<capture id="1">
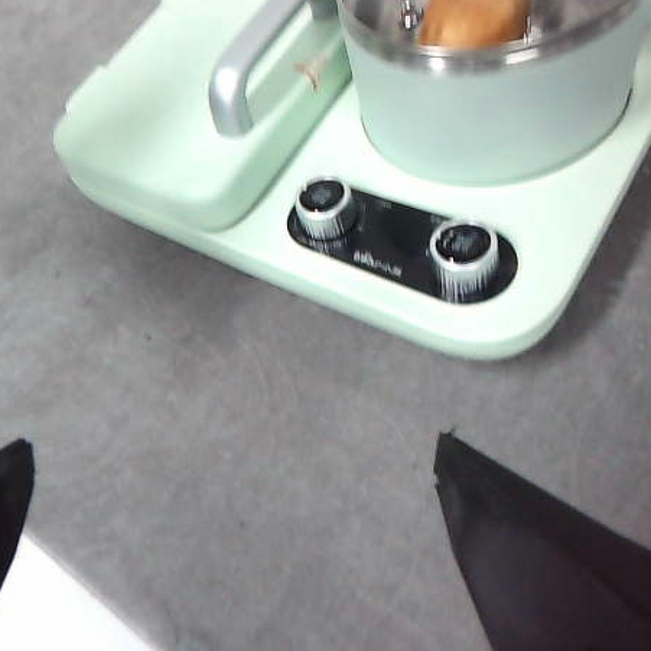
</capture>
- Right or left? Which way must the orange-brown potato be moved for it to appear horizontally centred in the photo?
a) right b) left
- b
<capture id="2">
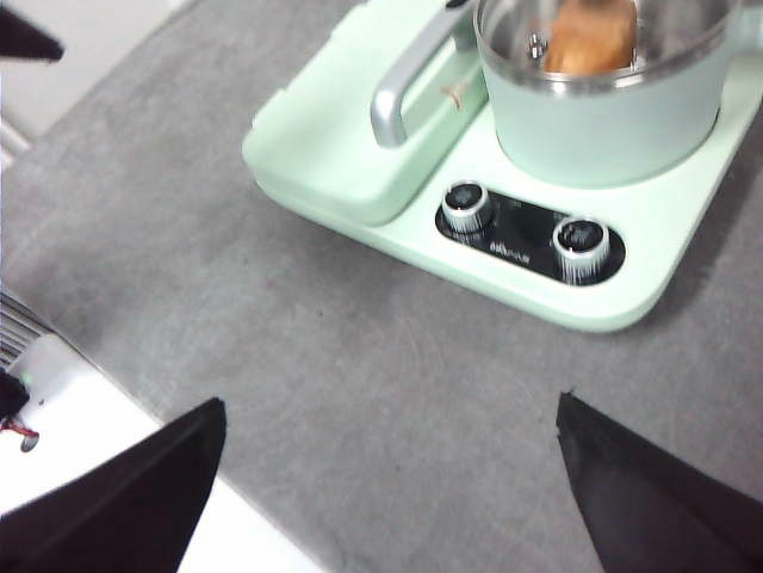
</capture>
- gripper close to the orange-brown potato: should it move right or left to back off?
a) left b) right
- a
